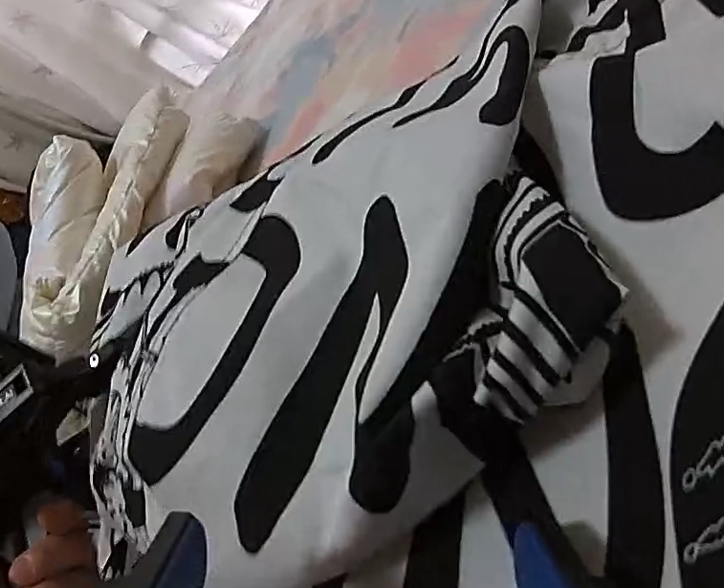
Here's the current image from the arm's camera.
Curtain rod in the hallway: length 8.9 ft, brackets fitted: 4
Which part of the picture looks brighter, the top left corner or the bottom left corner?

The top left corner

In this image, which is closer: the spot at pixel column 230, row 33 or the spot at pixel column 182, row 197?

The spot at pixel column 182, row 197

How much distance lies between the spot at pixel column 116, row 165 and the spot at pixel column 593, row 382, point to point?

~19.3 inches

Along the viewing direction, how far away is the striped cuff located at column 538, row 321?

~4.5 inches

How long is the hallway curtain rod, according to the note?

8.9 ft

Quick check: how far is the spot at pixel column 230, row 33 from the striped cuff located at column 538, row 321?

~53.0 inches

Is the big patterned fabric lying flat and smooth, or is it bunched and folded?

Bunched and folded

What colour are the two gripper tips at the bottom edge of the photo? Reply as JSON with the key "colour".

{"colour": "blue"}

